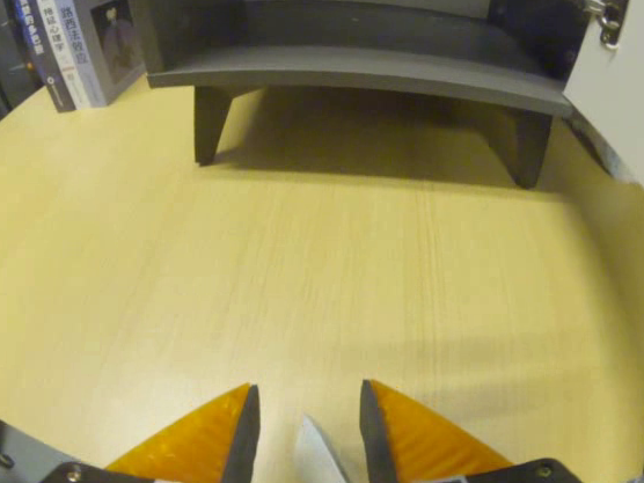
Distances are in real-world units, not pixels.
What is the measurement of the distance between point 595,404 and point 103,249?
0.417 m

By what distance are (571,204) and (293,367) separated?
323 millimetres

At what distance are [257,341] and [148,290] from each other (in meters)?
0.096

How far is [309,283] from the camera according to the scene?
27.1cm

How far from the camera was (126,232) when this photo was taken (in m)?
0.297

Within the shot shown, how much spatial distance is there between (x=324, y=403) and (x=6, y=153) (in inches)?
21.47

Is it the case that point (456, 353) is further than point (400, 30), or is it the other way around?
point (400, 30)

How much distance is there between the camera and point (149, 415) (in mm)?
201

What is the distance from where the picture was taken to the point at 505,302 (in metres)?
0.260

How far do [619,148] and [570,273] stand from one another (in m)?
0.135

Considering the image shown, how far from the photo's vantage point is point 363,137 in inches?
15.19

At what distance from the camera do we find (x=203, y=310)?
9.97 inches

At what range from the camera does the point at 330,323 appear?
25.0 cm

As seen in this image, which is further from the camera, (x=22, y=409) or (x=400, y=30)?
(x=400, y=30)

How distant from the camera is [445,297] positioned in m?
0.264

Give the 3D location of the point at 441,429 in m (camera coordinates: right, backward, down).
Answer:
(0.039, -0.104, 0.069)

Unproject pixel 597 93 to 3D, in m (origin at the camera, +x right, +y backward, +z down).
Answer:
(0.199, -0.200, -0.123)

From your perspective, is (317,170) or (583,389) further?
(317,170)

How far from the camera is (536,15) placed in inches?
11.00

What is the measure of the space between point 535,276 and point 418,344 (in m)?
0.125

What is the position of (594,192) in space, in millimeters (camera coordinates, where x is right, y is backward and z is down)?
(304, -341, -63)
